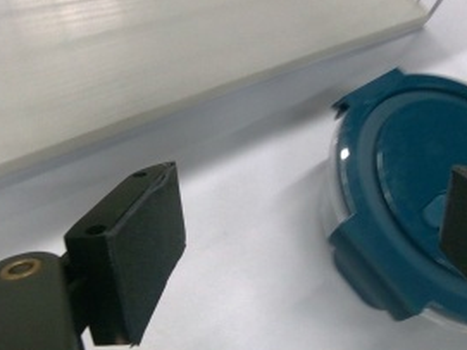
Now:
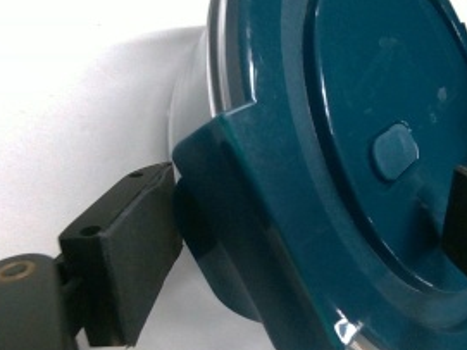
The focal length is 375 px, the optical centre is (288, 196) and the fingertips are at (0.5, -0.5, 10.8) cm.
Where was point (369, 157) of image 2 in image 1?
[421, 219]
